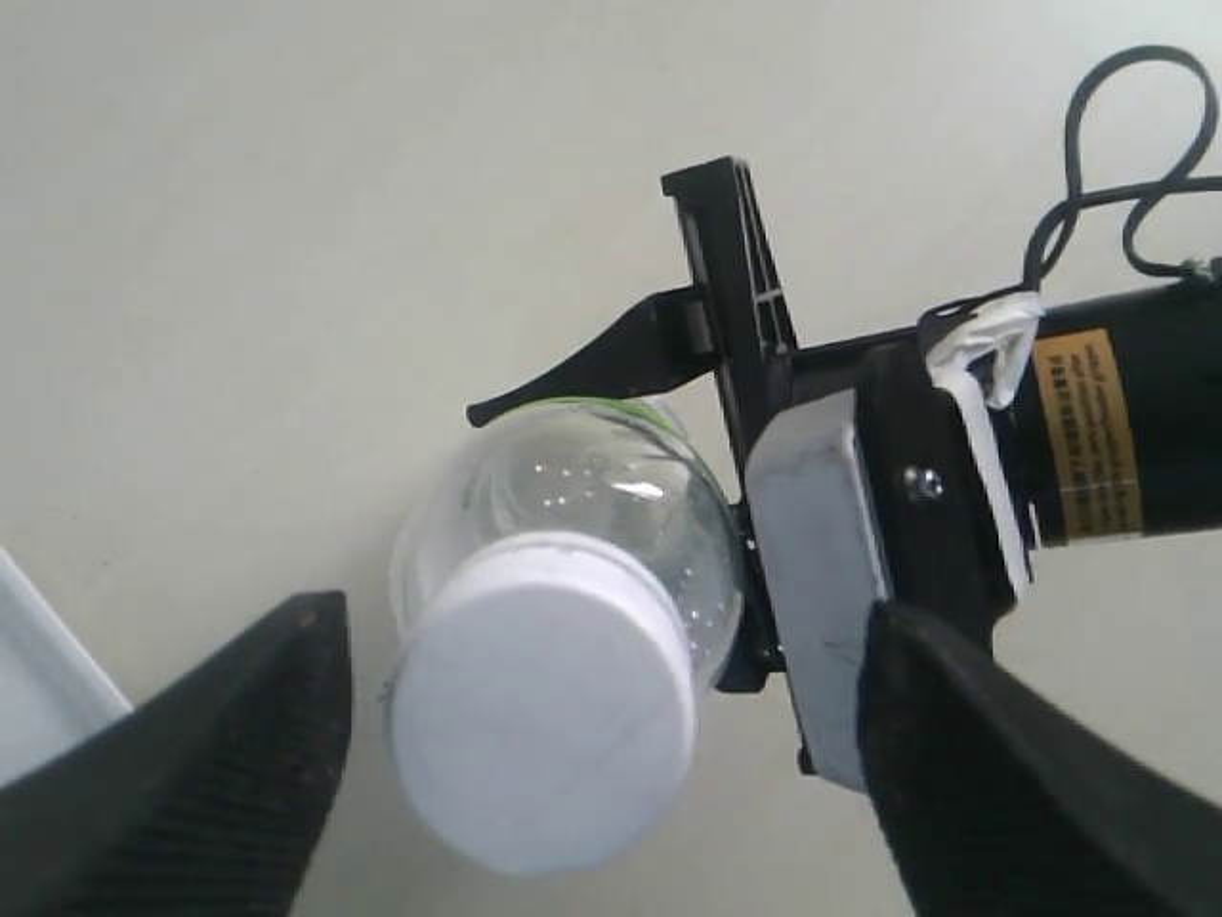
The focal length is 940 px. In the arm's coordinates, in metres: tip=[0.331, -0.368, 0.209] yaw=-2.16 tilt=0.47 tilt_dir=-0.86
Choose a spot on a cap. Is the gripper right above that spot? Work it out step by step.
Cap: pixel (541, 698)
Spot straight below the gripper: (615, 660)
Gap right in the image ≈ -0.010 m
Gap up in the image ≈ -0.005 m
Image right, in the arm's axes = (cos(yaw), sin(yaw)) = (cos(-2.16), sin(-2.16)) = (-0.556, -0.831)
Image up, in the arm's axes = (-sin(yaw), cos(yaw)) = (0.831, -0.556)
Move = gap right · image right + gap up · image up = -0.010 · (-0.556, -0.831) + (-0.005) · (0.831, -0.556) = (0.001, 0.011) m
New position = tip + move = (0.331, -0.368) + (0.001, 0.011) = (0.332, -0.357) m
Distance to move = √(0.001² + 0.011²) = 0.011 m
Lined up (within 0.02 m)? 0.011 < 0.02, so yes
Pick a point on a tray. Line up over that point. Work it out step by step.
Tray: pixel (41, 671)
Spot straight below the gripper: (615, 660)
Gap right in the image ≈ -0.165 m
Gap up in the image ≈ -0.038 m
Image right, in the arm's axes = (cos(yaw), sin(yaw)) = (cos(-2.16), sin(-2.16)) = (-0.556, -0.831)
Image up, in the arm's axes = (-sin(yaw), cos(yaw)) = (0.831, -0.556)
Move = gap right · image right + gap up · image up = -0.165 · (-0.556, -0.831) + (-0.038) · (0.831, -0.556) = (0.060, 0.158) m
New position = tip + move = (0.331, -0.368) + (0.060, 0.158) = (0.391, -0.210) m
Distance to move = √(0.060² + 0.158²) = 0.169 m
Already lined up (within 0.02 m)? 0.169 ≥ 0.02, so no
